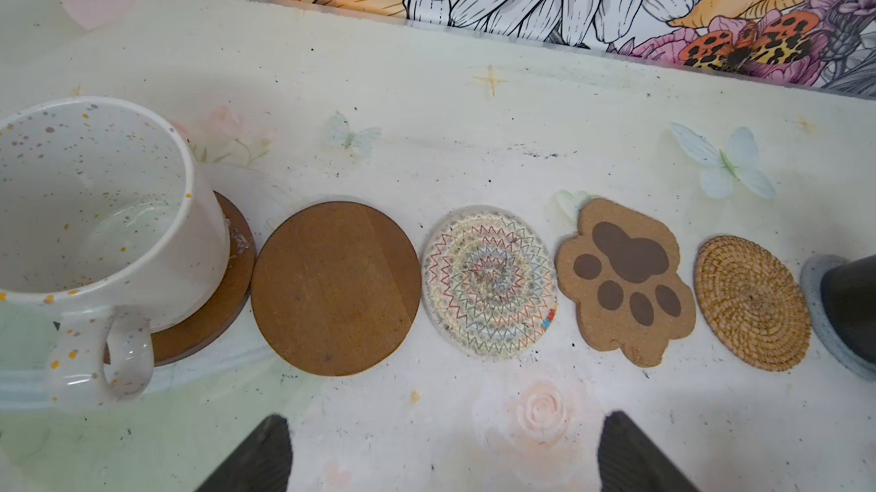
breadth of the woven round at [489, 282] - 101 mm
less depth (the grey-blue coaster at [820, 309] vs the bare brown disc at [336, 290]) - The bare brown disc
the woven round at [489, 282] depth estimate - 302 mm
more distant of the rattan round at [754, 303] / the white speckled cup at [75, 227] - The rattan round
